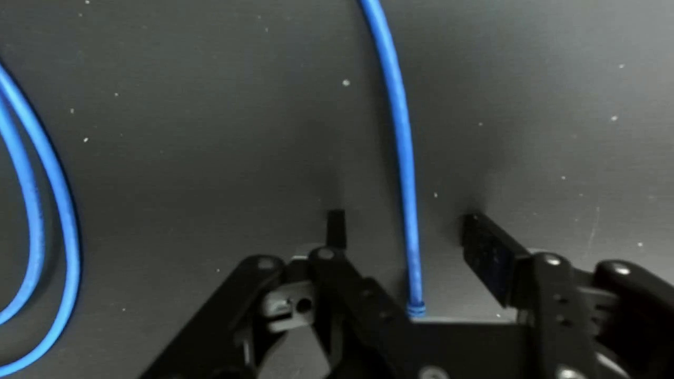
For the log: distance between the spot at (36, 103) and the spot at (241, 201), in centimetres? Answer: 10.1
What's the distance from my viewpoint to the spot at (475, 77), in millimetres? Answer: 146
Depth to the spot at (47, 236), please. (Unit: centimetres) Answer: 20.2
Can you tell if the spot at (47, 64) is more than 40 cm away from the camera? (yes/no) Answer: No
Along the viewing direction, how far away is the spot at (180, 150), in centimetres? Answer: 17.3
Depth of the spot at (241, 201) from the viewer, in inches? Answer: 7.1
